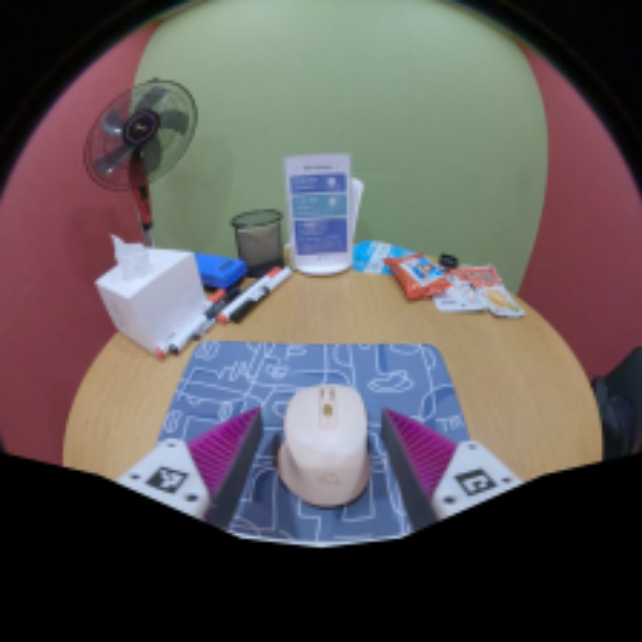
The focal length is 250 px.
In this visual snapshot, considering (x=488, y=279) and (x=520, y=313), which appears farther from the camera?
(x=488, y=279)

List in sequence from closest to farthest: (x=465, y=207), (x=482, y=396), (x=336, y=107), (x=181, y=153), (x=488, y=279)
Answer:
(x=482, y=396)
(x=488, y=279)
(x=181, y=153)
(x=336, y=107)
(x=465, y=207)

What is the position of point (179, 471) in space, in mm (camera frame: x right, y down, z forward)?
(-57, 61, 74)

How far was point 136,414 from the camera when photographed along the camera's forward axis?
206 mm

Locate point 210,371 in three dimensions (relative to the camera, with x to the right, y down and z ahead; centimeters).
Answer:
(-12.4, 5.7, 25.8)

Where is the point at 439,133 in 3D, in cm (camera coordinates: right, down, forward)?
(54.9, -86.6, 80.8)

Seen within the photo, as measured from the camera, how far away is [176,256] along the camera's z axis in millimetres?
290

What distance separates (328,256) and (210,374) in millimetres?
268

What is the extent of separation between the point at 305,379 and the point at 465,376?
184mm

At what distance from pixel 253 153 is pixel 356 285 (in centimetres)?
94.8

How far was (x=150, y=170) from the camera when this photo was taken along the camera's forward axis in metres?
0.60

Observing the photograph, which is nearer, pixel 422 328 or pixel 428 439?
pixel 428 439

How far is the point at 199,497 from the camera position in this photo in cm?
6.3

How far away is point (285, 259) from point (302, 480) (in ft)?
1.32

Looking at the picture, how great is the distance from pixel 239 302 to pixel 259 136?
972mm

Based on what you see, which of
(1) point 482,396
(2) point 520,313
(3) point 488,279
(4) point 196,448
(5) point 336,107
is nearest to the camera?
(4) point 196,448

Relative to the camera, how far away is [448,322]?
12.90 inches

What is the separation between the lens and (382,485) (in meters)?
0.17

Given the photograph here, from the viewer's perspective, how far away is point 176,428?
198mm

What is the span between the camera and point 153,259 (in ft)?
0.97

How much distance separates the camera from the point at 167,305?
27.6 centimetres

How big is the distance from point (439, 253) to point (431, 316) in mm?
1058
